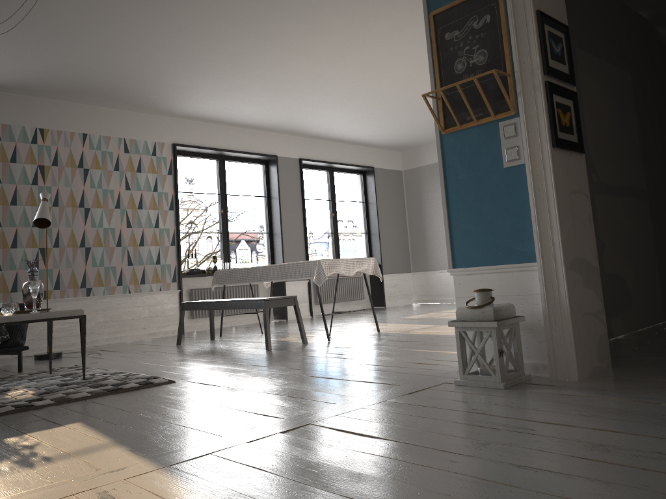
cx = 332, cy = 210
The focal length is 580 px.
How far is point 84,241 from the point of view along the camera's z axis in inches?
276

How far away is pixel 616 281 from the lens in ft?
14.6

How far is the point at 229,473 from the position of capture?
1.83 m

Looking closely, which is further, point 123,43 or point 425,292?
point 425,292

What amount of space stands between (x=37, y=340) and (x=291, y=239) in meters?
3.97

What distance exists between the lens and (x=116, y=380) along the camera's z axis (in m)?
3.84

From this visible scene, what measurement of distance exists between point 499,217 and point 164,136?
586 cm

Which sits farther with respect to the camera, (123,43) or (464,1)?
(123,43)

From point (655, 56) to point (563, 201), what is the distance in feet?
12.9

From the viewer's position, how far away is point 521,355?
2974 millimetres

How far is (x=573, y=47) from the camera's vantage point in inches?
176

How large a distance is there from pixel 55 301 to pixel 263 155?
12.2 ft

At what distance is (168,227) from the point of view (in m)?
7.80

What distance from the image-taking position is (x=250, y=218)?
153 ft

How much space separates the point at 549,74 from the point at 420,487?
2.27m

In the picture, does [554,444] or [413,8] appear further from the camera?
[413,8]

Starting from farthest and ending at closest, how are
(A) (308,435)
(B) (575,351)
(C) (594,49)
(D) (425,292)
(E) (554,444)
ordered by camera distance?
1. (D) (425,292)
2. (C) (594,49)
3. (B) (575,351)
4. (A) (308,435)
5. (E) (554,444)

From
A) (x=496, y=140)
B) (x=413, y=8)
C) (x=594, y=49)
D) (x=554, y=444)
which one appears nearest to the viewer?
(x=554, y=444)

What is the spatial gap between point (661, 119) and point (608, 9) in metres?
1.37

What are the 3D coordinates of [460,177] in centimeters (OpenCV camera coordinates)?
(75, -20, 339)

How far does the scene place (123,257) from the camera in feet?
24.0

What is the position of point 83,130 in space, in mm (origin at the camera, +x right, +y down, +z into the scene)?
(-3118, -992, 7193)

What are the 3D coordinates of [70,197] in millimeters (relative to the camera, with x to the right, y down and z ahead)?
(-3181, -158, 6975)
